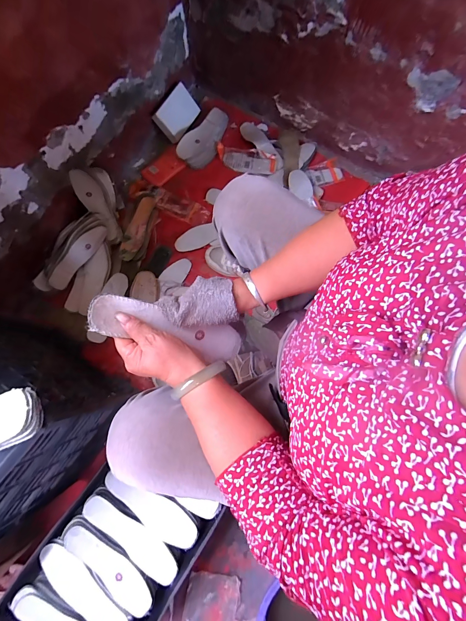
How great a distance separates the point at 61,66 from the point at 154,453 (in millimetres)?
805

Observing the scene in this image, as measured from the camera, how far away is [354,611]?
0.20 metres

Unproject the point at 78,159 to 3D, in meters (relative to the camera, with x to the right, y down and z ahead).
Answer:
(-0.409, -0.400, 0.740)

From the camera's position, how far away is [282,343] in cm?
43.8

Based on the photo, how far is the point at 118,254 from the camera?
0.88m

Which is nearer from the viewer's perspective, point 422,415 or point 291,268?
point 422,415

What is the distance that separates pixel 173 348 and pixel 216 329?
4.20 inches

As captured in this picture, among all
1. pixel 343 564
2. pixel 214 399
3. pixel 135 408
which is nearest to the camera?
pixel 343 564

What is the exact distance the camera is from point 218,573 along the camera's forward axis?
2.363ft

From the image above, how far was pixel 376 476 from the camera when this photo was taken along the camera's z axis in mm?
205

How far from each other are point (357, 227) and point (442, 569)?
325mm

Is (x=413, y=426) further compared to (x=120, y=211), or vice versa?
(x=120, y=211)

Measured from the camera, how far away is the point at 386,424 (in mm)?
214

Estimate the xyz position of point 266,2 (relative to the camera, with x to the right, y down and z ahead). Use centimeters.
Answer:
(8.7, -79.2, 71.7)

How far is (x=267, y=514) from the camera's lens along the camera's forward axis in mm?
283

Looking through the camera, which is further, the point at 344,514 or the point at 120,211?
the point at 120,211

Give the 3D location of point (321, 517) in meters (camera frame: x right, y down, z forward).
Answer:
(0.082, 0.191, 0.257)

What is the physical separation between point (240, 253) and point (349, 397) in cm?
30.7

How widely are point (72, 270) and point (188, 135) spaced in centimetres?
58.3

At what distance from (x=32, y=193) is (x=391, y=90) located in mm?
956

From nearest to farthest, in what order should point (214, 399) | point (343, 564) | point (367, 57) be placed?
point (343, 564) → point (214, 399) → point (367, 57)

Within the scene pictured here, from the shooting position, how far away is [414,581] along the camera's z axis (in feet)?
0.56

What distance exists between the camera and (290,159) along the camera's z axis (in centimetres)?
94.9
